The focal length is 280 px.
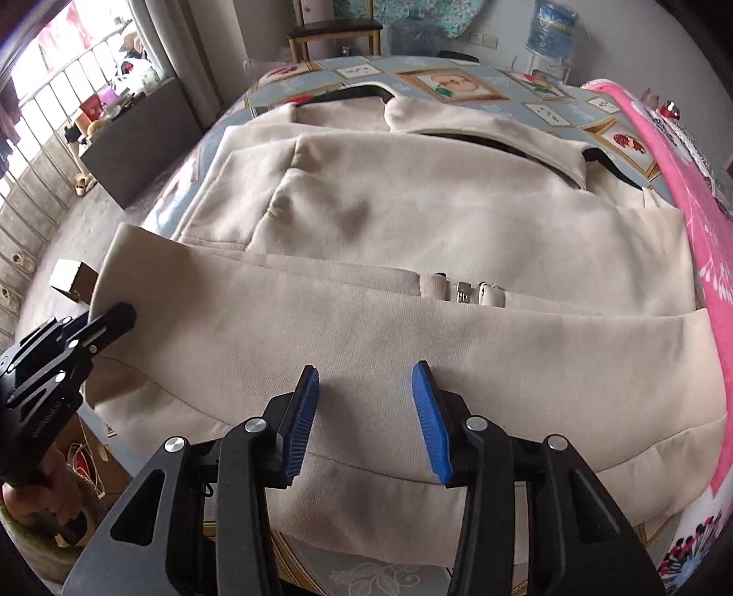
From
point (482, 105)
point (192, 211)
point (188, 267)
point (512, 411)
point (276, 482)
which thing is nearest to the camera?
point (276, 482)

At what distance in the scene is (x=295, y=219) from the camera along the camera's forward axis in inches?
6.80

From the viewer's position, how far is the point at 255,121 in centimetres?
24.2

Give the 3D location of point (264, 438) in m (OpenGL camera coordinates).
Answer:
(-0.029, -0.039, -0.071)

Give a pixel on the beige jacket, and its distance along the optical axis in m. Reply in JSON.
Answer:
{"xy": [412, 220], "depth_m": 0.178}

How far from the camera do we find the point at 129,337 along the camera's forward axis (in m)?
0.137

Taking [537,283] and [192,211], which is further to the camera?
[192,211]

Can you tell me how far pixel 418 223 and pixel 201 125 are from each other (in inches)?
60.76

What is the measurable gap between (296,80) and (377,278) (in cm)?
39.6

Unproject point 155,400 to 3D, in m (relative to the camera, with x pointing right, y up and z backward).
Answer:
(-0.122, -0.057, -0.125)

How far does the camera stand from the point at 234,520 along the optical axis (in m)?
0.042

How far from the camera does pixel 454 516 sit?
0.303ft

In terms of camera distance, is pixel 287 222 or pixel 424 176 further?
pixel 424 176

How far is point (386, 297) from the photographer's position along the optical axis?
13.8cm

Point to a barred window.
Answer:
(51, 106)

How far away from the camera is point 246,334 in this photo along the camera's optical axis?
13.9cm

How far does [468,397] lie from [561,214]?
162 mm

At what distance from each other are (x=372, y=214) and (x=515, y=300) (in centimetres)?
10.6

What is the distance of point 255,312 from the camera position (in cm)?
14.3
